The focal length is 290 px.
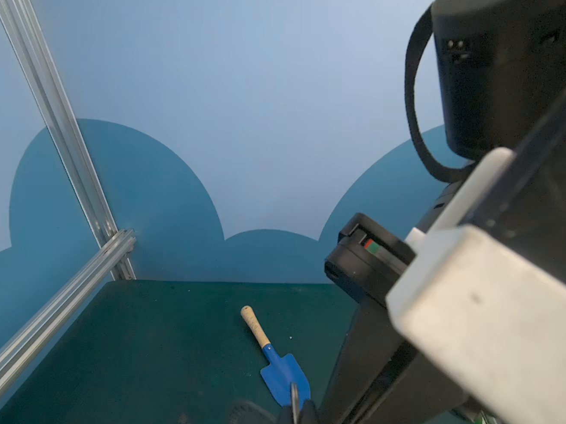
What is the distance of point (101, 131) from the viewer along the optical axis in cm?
56.0

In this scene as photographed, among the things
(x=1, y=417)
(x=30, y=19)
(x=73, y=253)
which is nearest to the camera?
(x=1, y=417)

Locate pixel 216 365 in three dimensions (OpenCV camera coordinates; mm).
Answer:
(-110, 243, 465)

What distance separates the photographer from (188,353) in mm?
487

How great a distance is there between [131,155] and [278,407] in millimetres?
491

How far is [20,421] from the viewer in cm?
39.9

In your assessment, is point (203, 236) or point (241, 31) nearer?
point (241, 31)

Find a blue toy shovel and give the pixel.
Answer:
(286, 380)

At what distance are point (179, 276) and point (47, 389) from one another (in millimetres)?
299

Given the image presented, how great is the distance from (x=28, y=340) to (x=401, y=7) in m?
0.723

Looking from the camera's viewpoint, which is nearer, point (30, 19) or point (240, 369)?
point (240, 369)

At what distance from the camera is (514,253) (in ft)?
0.170

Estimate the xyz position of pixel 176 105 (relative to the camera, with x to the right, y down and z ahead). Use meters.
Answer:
(-0.182, -0.166, 0.535)

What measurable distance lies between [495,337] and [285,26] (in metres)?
0.518

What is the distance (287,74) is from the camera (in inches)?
19.97

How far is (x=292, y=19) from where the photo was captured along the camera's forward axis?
1.573ft

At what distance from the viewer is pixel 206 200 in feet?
1.977

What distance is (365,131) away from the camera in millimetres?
535
